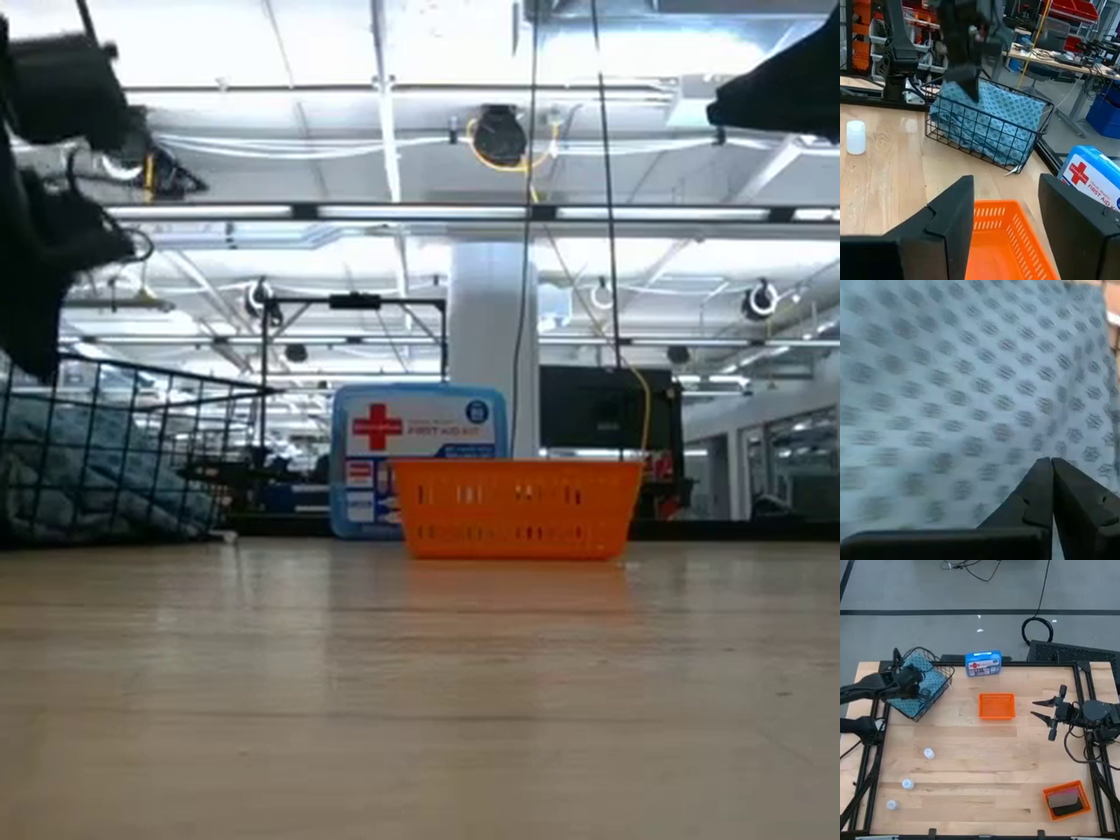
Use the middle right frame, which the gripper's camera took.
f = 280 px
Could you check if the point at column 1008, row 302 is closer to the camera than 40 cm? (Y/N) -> Y
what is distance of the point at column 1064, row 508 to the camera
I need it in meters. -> 0.080 m
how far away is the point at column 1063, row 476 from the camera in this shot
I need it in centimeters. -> 8.4 cm
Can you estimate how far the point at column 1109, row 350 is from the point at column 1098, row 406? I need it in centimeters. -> 5.0 cm
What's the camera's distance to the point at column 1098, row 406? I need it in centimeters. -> 18.0 cm
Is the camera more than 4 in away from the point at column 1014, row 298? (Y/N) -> Y
